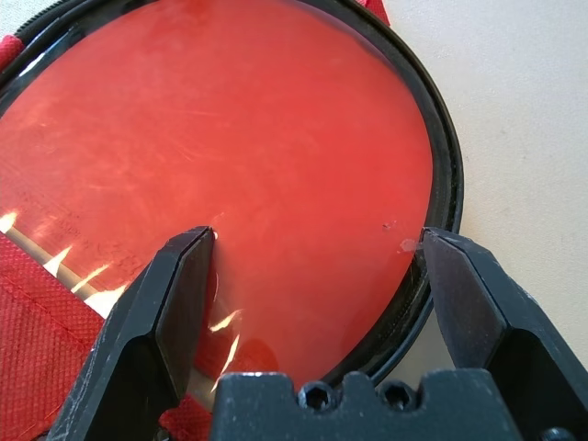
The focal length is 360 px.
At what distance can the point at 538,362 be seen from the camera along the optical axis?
0.07 m

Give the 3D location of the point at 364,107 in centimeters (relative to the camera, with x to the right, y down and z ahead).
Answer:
(3.1, -4.6, 14.6)

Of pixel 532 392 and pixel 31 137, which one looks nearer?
pixel 532 392

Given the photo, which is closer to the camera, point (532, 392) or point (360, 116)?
point (532, 392)

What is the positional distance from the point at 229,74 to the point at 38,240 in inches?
3.51

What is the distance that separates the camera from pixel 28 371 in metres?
0.10

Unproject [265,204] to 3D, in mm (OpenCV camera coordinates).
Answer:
(-8, -6, 128)

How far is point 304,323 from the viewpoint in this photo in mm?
116

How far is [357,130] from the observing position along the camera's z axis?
14.1 centimetres

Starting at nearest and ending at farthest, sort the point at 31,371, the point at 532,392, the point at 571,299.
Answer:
the point at 532,392 < the point at 31,371 < the point at 571,299

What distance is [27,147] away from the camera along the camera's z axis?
12.6 cm

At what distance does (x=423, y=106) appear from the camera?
0.15 m

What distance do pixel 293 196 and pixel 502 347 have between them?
0.08m

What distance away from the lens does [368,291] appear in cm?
12.2

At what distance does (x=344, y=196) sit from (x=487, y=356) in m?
0.07

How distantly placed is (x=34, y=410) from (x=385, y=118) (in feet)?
0.49

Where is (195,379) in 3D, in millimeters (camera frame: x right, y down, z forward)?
(-28, 48, 108)

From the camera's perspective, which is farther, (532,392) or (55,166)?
(55,166)

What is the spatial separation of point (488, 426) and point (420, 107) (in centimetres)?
12.7

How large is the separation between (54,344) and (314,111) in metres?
0.12

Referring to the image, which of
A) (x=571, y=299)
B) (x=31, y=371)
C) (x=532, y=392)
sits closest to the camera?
(x=532, y=392)

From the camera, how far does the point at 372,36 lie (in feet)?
0.53

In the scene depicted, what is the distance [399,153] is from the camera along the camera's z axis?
0.459 feet
